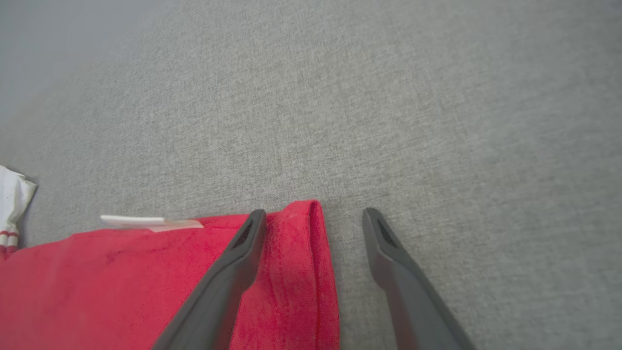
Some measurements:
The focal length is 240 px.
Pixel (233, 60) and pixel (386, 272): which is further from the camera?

pixel (233, 60)

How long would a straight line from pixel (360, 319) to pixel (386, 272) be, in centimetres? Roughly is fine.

3 cm

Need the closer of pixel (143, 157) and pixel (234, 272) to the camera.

pixel (234, 272)

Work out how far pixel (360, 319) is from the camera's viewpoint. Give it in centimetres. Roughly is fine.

9 cm

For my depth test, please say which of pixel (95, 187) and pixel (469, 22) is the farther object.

pixel (95, 187)

